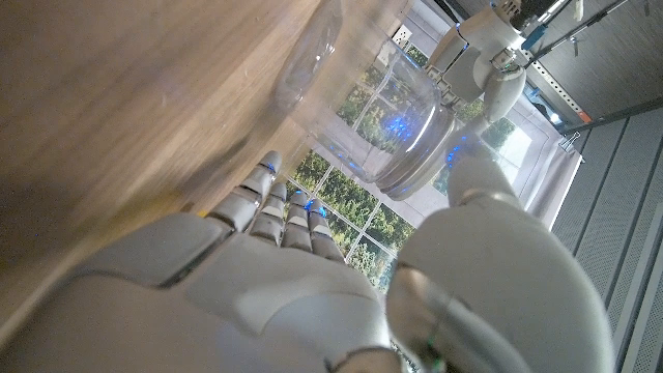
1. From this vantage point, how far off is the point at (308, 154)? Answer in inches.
It's about 29.6 inches away.
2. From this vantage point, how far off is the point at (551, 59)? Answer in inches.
It's about 63.6 inches away.
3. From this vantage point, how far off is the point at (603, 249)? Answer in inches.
It's about 50.2 inches away.
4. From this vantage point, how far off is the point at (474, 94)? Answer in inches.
It's about 13.4 inches away.
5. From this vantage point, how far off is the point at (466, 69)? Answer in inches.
It's about 12.7 inches away.
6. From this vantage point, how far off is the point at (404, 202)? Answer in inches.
It's about 31.3 inches away.
